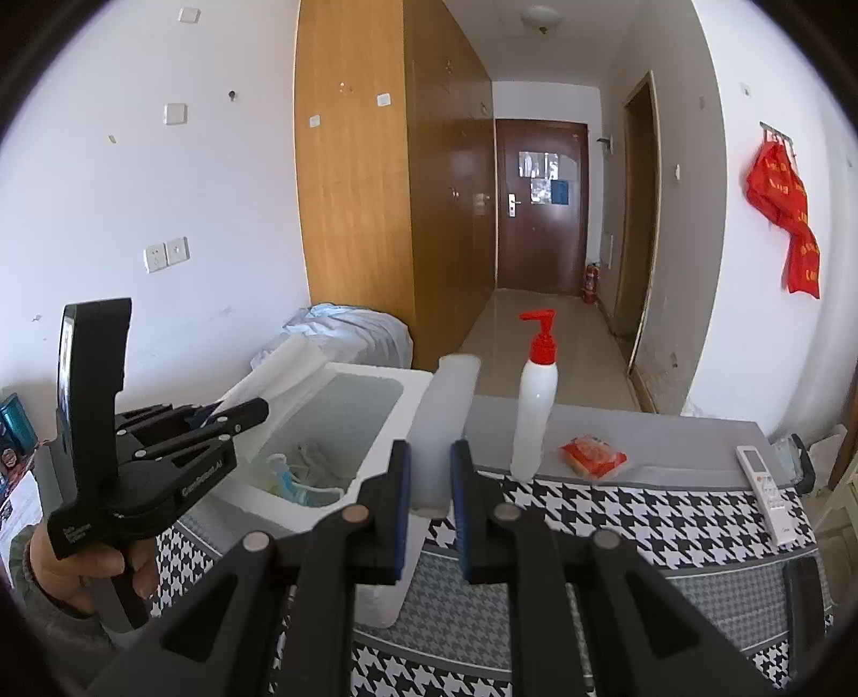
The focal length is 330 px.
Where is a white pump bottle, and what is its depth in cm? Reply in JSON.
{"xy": [534, 408], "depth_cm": 31.5}
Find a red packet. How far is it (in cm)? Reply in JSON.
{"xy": [593, 456], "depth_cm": 35.4}
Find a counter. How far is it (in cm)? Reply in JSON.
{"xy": [617, 515], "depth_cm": 29.7}
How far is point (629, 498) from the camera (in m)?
0.312
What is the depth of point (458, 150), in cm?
176.8
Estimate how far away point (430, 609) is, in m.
0.231
